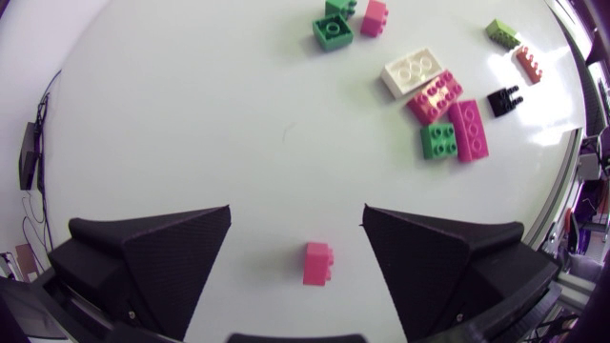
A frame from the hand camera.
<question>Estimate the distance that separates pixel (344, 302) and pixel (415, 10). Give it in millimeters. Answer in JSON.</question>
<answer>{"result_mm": 356}</answer>
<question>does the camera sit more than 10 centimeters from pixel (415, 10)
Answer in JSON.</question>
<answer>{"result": true}</answer>
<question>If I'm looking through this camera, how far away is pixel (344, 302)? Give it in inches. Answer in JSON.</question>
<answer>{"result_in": 7.2}</answer>
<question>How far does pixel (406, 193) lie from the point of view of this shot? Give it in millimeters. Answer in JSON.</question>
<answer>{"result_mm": 187}</answer>
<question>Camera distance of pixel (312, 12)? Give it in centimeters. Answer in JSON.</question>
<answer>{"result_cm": 21.2}</answer>
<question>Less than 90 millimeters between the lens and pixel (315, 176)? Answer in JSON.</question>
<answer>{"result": false}</answer>
